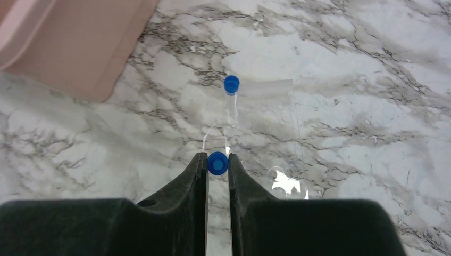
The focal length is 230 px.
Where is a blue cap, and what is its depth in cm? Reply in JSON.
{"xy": [218, 162], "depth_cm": 13.3}
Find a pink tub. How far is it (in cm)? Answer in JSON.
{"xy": [68, 38], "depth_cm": 18.2}
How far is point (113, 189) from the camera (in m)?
0.260
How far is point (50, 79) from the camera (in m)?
0.189
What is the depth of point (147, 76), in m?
0.287
